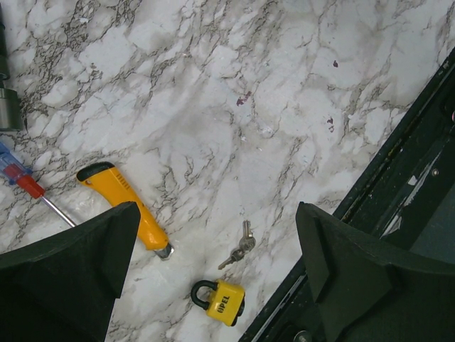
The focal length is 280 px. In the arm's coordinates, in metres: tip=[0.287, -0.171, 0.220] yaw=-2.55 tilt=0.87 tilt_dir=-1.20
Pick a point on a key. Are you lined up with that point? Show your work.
Key: at (237, 254)
Where the gripper would land, going straight down: (182, 185)
Error right in the image ≈ 0.073 m
Error up in the image ≈ -0.095 m
Image right, in the arm's axes = (cos(yaw), sin(yaw)) = (cos(-2.55), sin(-2.55)) = (-0.830, -0.558)
Image up, in the arm's axes = (-sin(yaw), cos(yaw)) = (0.558, -0.830)
Move = error right * image right + error up * image up = 0.073 * (-0.830, -0.558) + (-0.095) * (0.558, -0.830) = (-0.114, 0.038) m
Target = tip + move = (0.287, -0.171) + (-0.114, 0.038) = (0.173, -0.133) m
Length of the move = sqrt((-0.114)^2 + 0.038^2) = 0.120 m
Lined up (within 0.02 m)? 0.120 >= 0.02, so no
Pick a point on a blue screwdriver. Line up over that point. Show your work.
Blue screwdriver: at (18, 174)
Where the gripper would land, going straight down: (182, 185)
Error right in the image ≈ -0.169 m
Error up in the image ≈ 0.014 m
Image right, in the arm's axes = (cos(yaw), sin(yaw)) = (cos(-2.55), sin(-2.55)) = (-0.830, -0.558)
Image up, in the arm's axes = (-sin(yaw), cos(yaw)) = (0.558, -0.830)
Move = error right * image right + error up * image up = -0.169 * (-0.830, -0.558) + 0.014 * (0.558, -0.830) = (0.148, 0.083) m
Target = tip + move = (0.287, -0.171) + (0.148, 0.083) = (0.435, -0.088) m
Length of the move = sqrt(0.148^2 + 0.083^2) = 0.170 m
Lined up before moving (within 0.02 m)? 0.170 >= 0.02, so no
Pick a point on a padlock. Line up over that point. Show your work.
Padlock: at (225, 306)
Where the gripper would land, going straight down: (182, 185)
Error right in the image ≈ 0.050 m
Error up in the image ≈ -0.152 m
Image right, in the arm's axes = (cos(yaw), sin(yaw)) = (cos(-2.55), sin(-2.55)) = (-0.830, -0.558)
Image up, in the arm's axes = (-sin(yaw), cos(yaw)) = (0.558, -0.830)
Move = error right * image right + error up * image up = 0.050 * (-0.830, -0.558) + (-0.152) * (0.558, -0.830) = (-0.126, 0.098) m
Target = tip + move = (0.287, -0.171) + (-0.126, 0.098) = (0.161, -0.073) m
Length of the move = sqrt((-0.126)^2 + 0.098^2) = 0.160 m
Lined up before moving (within 0.02 m)? 0.160 >= 0.02, so no
